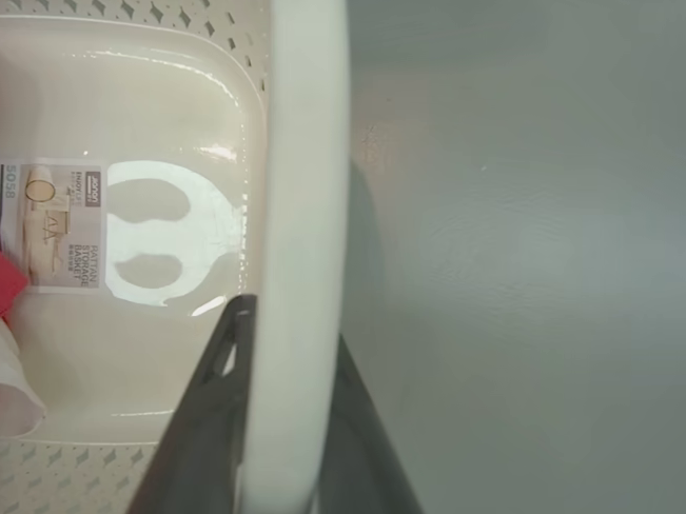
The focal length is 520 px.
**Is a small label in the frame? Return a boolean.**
true

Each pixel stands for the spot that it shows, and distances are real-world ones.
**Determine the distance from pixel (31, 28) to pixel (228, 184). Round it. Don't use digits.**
ten centimetres

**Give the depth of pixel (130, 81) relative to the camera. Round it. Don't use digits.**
twenty-one centimetres

